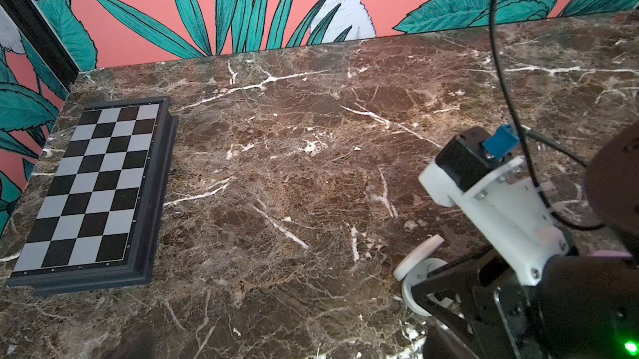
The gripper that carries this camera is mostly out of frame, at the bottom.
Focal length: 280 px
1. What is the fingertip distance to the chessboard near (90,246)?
280 mm
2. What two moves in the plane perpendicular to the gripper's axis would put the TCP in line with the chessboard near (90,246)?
left by 200 mm, down by 95 mm
